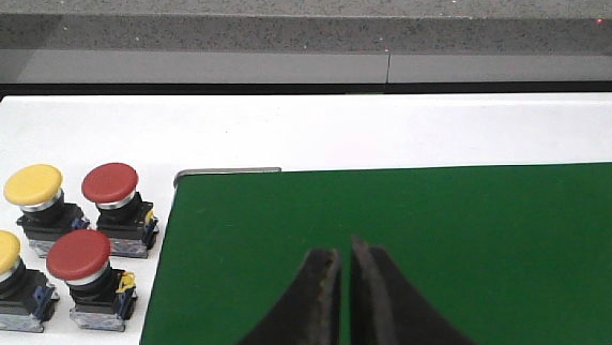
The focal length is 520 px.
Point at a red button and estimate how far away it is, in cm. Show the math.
Position in the image: (112, 181)
Opposite edges: (82, 183), (137, 183)
Span in pixels = 137 - 82 = 55 px
Real span ~ 3.8 cm
Depth = focal length * real span / span in pixels = 520 * 3.8 / 55 = 35.9 cm
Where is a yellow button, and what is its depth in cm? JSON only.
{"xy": [34, 184], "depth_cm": 37.4}
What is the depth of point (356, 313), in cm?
10.7
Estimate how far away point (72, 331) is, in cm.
37.2
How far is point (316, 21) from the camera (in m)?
0.518
